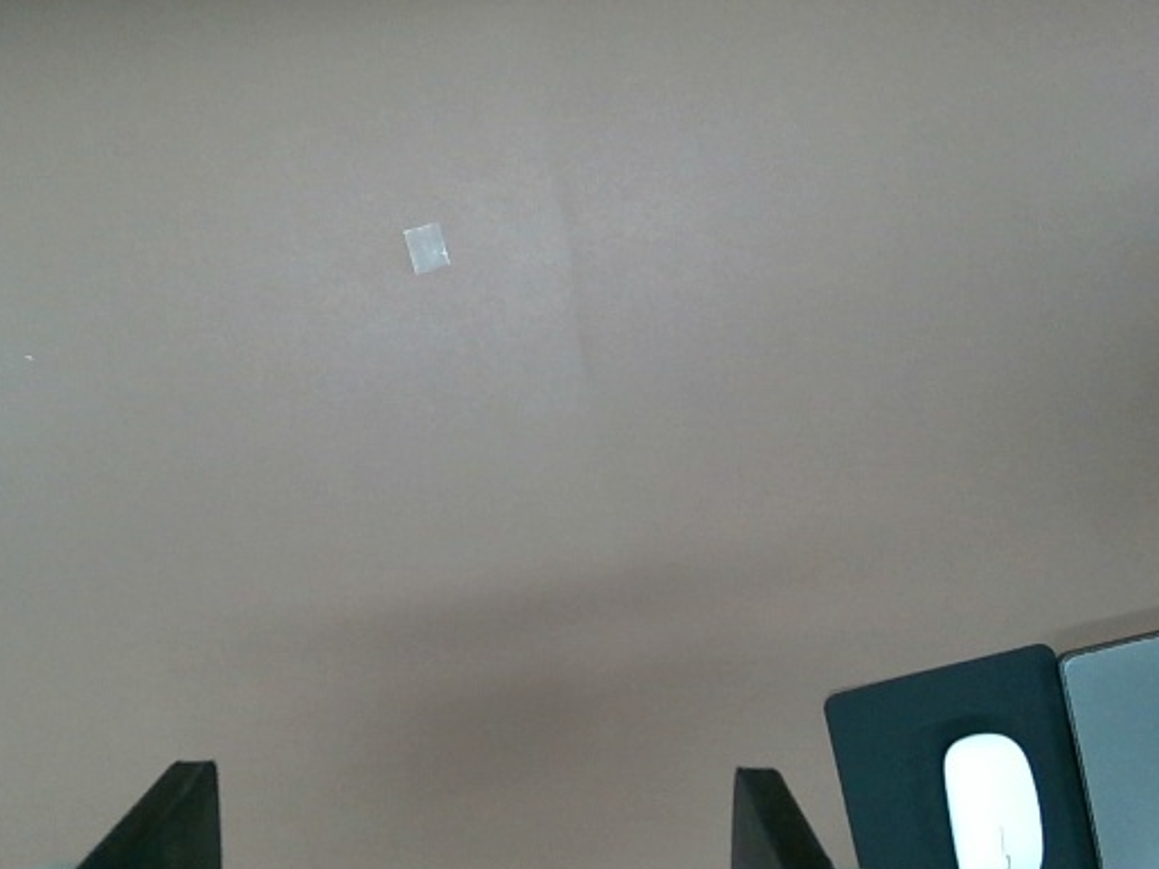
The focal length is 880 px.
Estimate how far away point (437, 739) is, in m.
0.608
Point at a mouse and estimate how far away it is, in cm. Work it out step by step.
Location: (991, 811)
Opposite edges: (951, 818), (1038, 805)
Size in the image = √((1038 − 951)² + (818 − 805)²) = 88 px
Actual size ≈ 6.0 cm
Distance = focal length × actual size / size in the image = 880 × 6.0 / 88 = 60.0 cm
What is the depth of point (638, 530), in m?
0.596
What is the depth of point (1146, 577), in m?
0.597
